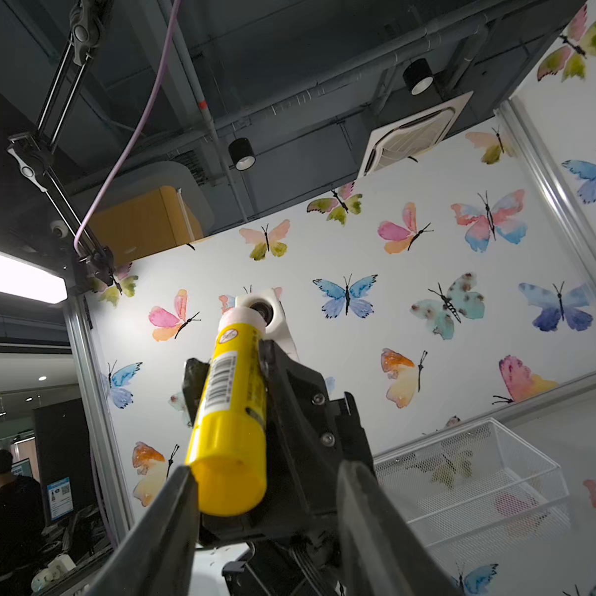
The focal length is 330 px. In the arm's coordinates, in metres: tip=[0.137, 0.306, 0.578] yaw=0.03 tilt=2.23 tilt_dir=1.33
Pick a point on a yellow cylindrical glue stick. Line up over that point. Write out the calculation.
Yellow cylindrical glue stick: at (225, 460)
Where the gripper would land: (261, 486)
Offset right in the picture ≈ -0.007 m
Offset up in the picture ≈ -0.005 m (measured in the arm's xy plane; from this camera angle, the point appears above the landing spot)
Picture right, in the arm's axes = (cos(yaw), sin(yaw)) = (cos(0.03), sin(0.03)) = (1.000, 0.030)
Picture up, in the arm's axes = (-sin(yaw), cos(yaw)) = (-0.030, 1.000)
Move = offset right · picture right + offset up · picture up = -0.007 · (1.000, 0.030) + (-0.005) · (-0.030, 1.000) = (-0.007, -0.005) m
New position = tip + move = (0.137, 0.306) + (-0.007, -0.005) = (0.130, 0.301) m
Length of the move = √((-0.007)² + (-0.005)²) = 0.009 m
Already lined up (within 0.02 m)? 0.009 < 0.02, so yes
